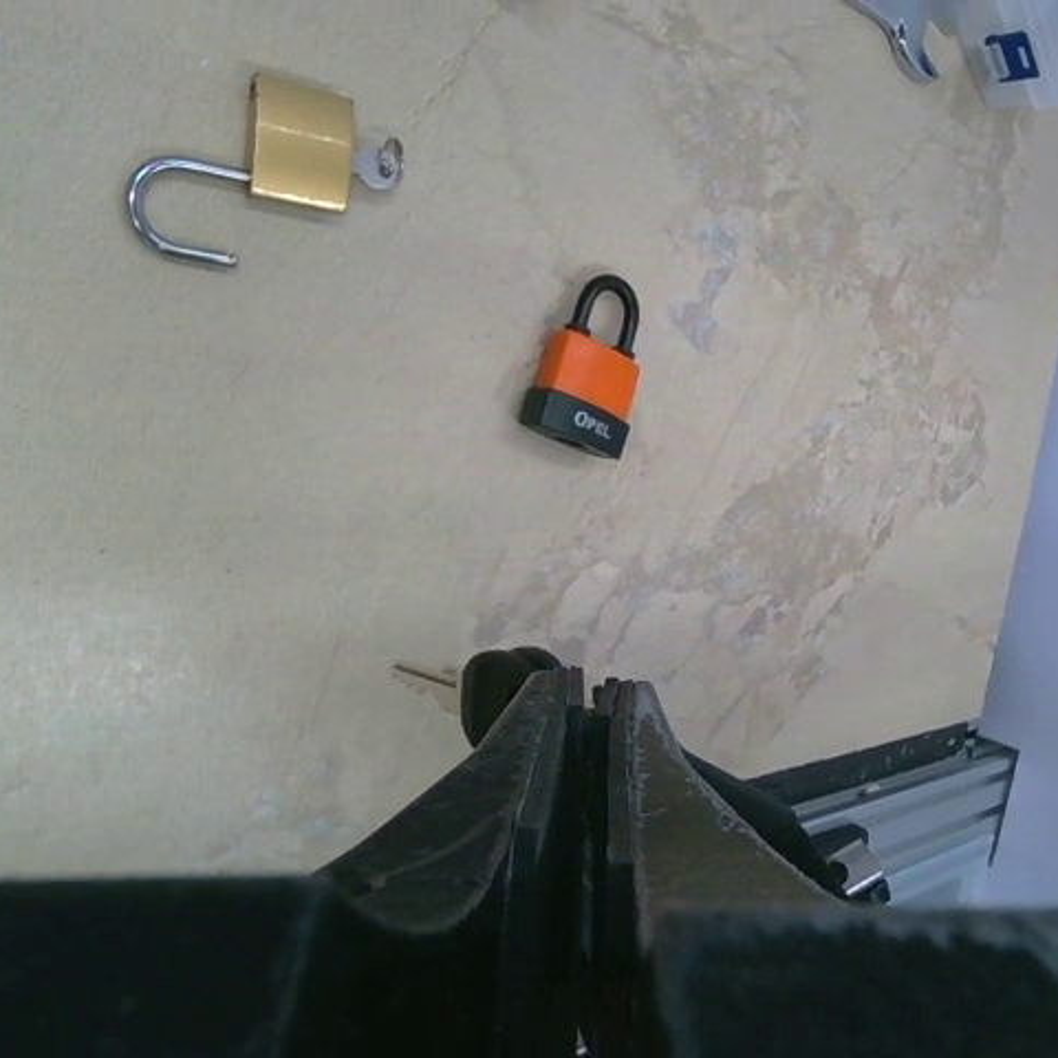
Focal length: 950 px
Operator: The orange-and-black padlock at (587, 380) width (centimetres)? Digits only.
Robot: 4.2
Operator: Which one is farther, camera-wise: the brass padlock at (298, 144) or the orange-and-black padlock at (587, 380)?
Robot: orange-and-black padlock
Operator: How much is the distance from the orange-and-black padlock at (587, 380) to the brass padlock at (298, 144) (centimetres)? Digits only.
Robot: 13.6
